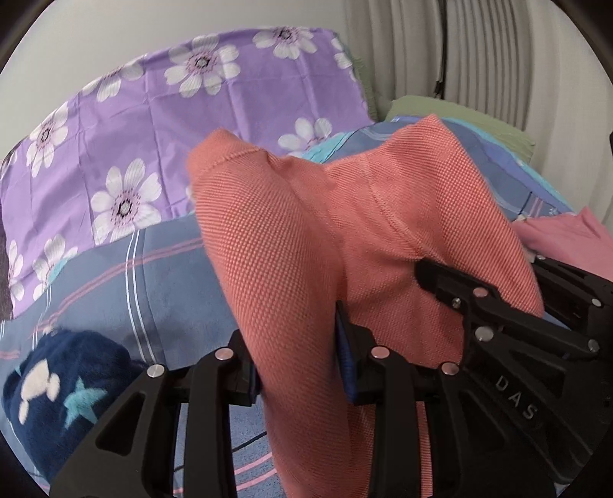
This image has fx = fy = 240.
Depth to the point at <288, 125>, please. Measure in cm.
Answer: 66.8 cm
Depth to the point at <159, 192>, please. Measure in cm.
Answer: 52.4 cm
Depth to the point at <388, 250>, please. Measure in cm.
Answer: 13.6 cm
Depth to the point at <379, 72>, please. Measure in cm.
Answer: 85.4 cm
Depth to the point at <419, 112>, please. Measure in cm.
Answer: 63.6 cm
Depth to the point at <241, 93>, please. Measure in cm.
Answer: 59.3 cm
